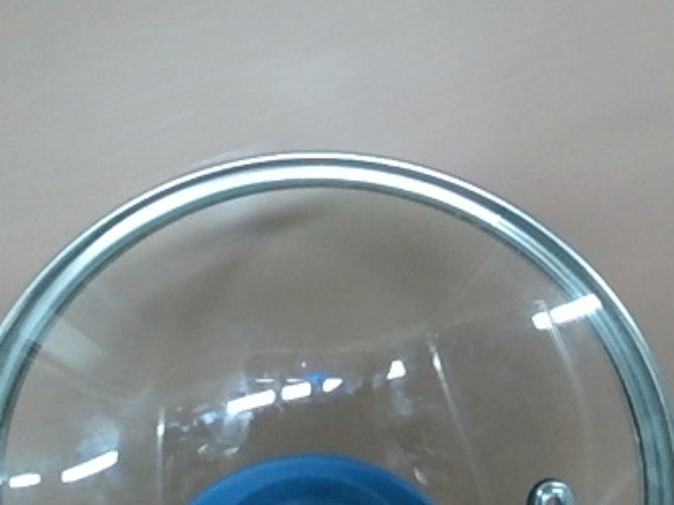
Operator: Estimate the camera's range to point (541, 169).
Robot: Approximately 29.0 centimeters.
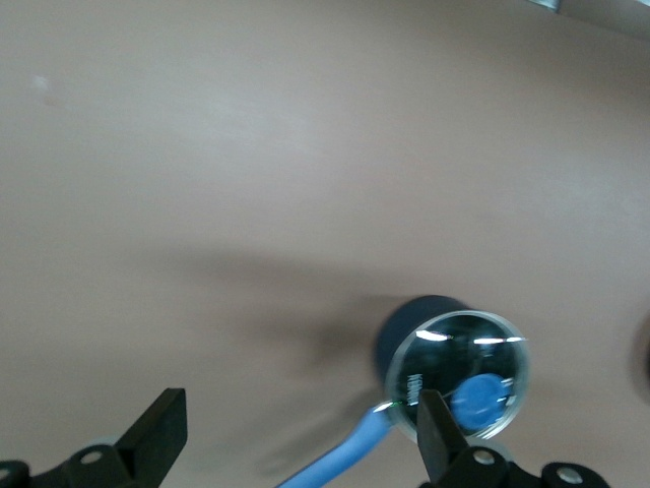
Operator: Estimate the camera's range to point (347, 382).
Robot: Approximately 52.9 centimeters.
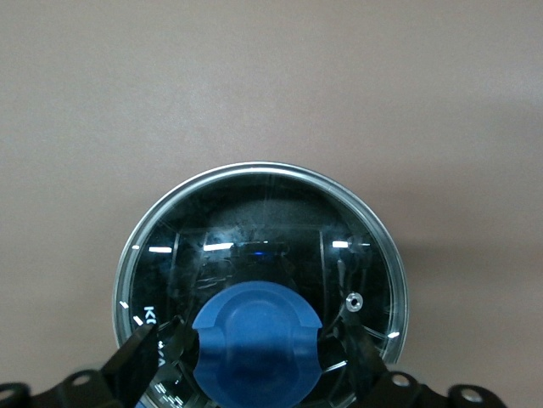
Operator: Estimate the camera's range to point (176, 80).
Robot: Approximately 25.6 centimeters.
